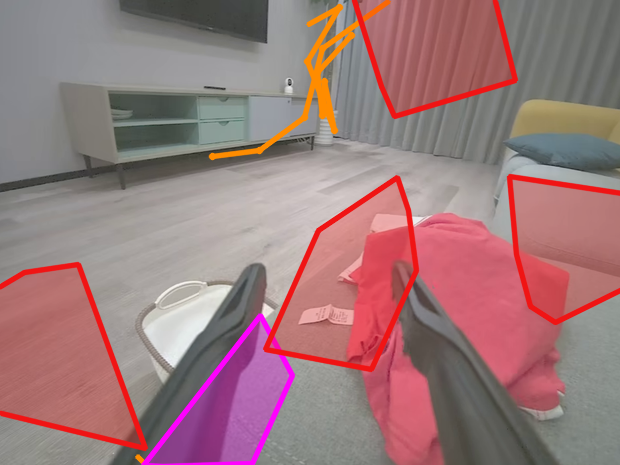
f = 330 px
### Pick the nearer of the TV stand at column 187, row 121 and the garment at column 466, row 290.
The garment is closer.

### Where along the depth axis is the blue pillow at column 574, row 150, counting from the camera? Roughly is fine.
That's 1.4 m.

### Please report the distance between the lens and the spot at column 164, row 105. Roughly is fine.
2.1 m.

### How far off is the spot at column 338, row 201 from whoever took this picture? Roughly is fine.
That's 1.8 m.

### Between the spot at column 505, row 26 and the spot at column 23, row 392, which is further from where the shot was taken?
The spot at column 505, row 26, I'd say.

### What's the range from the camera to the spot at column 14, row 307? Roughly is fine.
0.9 m, roughly.

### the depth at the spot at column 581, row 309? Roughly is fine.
It's roughly 0.3 m from the lens.

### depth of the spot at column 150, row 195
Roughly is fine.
The spot at column 150, row 195 sits about 1.7 m away.

